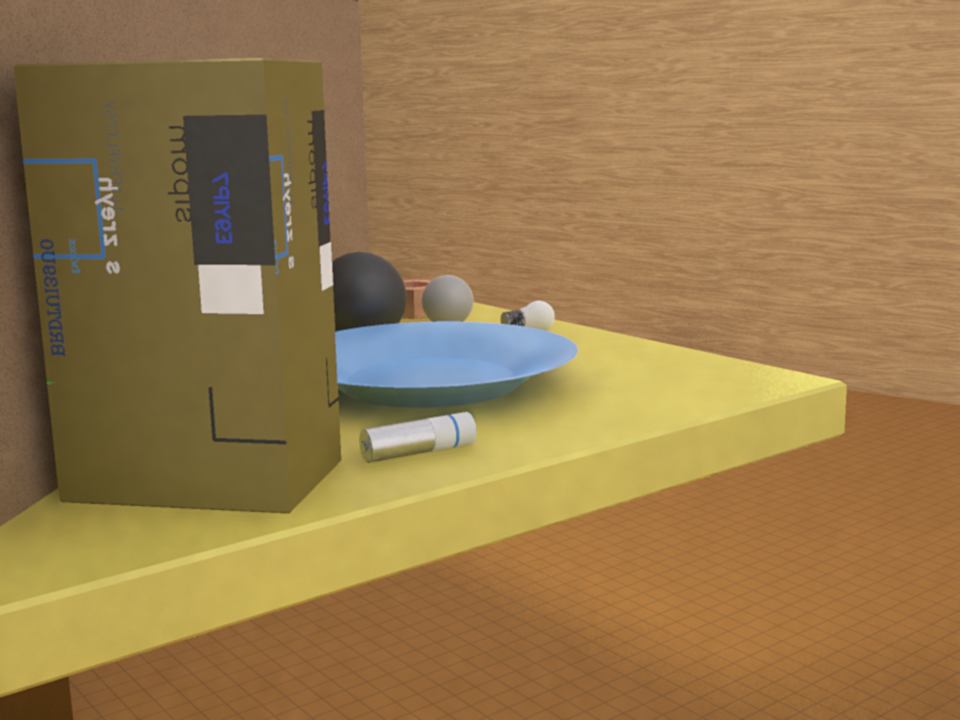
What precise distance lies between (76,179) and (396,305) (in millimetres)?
303

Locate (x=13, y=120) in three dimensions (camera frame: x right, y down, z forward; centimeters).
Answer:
(-17.4, -8.9, 44.1)

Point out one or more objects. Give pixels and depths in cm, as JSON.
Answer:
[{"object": "bulb", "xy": [530, 316], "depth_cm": 74.3}, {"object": "box", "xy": [183, 279], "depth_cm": 42.9}]

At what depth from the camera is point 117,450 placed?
450 mm

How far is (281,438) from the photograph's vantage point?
436 millimetres

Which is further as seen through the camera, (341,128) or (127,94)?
(341,128)

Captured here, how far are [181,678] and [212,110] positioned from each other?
191.6 cm

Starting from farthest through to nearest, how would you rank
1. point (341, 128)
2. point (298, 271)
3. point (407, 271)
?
point (407, 271)
point (341, 128)
point (298, 271)

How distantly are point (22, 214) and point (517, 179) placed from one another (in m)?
4.297

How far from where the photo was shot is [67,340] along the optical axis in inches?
17.45

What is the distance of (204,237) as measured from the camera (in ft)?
1.389

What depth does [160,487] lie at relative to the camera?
17.71 inches

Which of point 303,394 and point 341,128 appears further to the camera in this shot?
point 341,128

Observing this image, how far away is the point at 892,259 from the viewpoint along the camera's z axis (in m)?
3.865

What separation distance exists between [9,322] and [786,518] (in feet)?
8.628

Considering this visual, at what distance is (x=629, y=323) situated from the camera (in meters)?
4.505

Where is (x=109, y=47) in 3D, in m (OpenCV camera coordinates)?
(-0.161, -0.136, 0.515)

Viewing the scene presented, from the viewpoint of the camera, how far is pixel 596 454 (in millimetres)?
515
